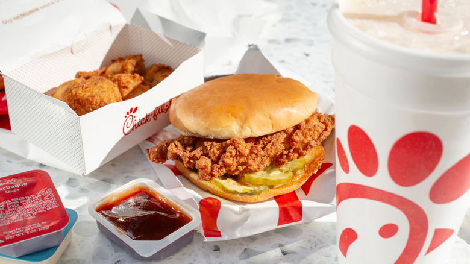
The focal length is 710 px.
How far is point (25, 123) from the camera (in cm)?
52.4
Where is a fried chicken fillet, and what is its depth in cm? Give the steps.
Pixel: (245, 149)
Opposite edges: (149, 158), (330, 131)
Span in pixels = √((330 − 149)² + (158 − 131)²) = 183 px
Physical span ≈ 12.8 cm
Distance from the camera = focal length × physical span / span in pixels = 710 × 12.8 / 183 = 49.7 cm
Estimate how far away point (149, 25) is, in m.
0.630
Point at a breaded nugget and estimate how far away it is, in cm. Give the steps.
Pixel: (91, 94)
Opposite edges: (65, 100), (119, 89)
Span in pixels = √((119 − 65)² + (100 − 89)²) = 55 px
Physical span ≈ 4.2 cm
Distance from the camera = focal length × physical span / span in pixels = 710 × 4.2 / 55 = 54.2 cm
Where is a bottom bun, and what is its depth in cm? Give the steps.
Pixel: (271, 193)
Opposite edges: (193, 183), (319, 167)
Span in pixels = √((319 − 193)² + (183 − 167)²) = 127 px
Physical span ≈ 8.9 cm
Distance from the camera = focal length × physical span / span in pixels = 710 × 8.9 / 127 = 49.8 cm
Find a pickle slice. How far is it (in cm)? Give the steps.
Pixel: (275, 173)
Opposite edges: (244, 181), (304, 164)
Span in pixels = √((304 − 244)² + (181 − 164)²) = 62 px
Physical span ≈ 4.3 cm
Distance from the camera = focal length × physical span / span in pixels = 710 × 4.3 / 62 = 49.2 cm
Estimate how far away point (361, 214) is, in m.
0.388
